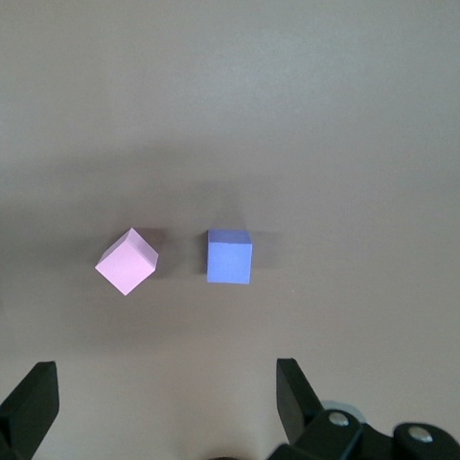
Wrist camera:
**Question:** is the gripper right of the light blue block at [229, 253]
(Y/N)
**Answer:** N

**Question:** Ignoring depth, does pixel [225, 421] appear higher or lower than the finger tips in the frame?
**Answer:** Lower.

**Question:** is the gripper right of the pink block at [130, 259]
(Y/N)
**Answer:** Y

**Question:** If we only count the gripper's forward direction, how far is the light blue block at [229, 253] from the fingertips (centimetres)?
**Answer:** Roughly 34.5 cm.

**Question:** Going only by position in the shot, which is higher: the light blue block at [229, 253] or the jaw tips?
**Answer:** The light blue block at [229, 253].

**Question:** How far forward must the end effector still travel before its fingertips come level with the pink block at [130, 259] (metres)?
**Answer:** Approx. 0.347 m.

